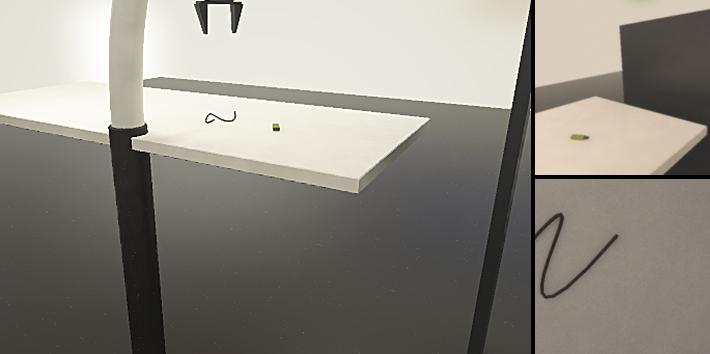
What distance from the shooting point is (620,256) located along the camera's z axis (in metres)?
0.39

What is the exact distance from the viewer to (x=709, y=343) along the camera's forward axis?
466 millimetres

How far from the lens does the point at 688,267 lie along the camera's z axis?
1.359 feet

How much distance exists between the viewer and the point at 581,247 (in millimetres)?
372

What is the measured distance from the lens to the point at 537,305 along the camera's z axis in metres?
0.38
